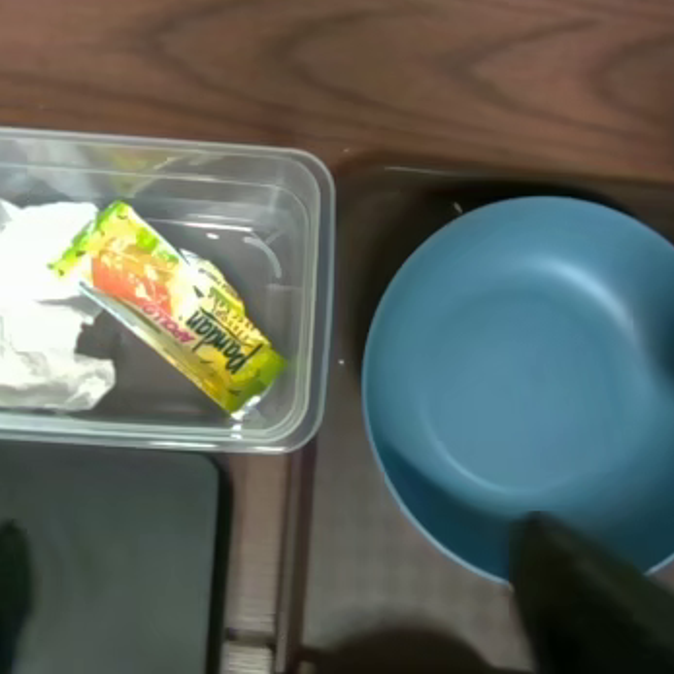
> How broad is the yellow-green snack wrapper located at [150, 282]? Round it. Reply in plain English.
The breadth of the yellow-green snack wrapper located at [150, 282] is about 6 centimeters.
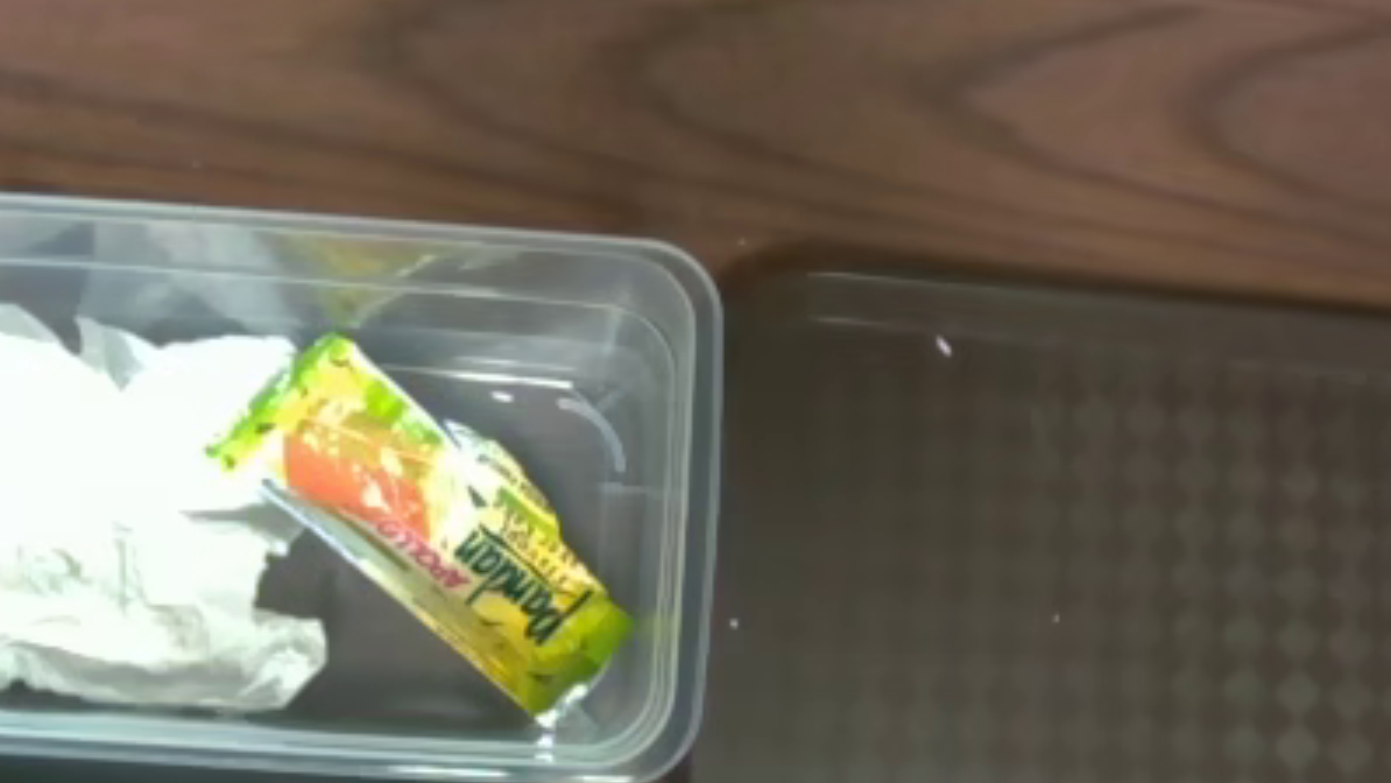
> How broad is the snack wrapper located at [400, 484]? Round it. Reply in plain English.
The breadth of the snack wrapper located at [400, 484] is about 6 centimeters.
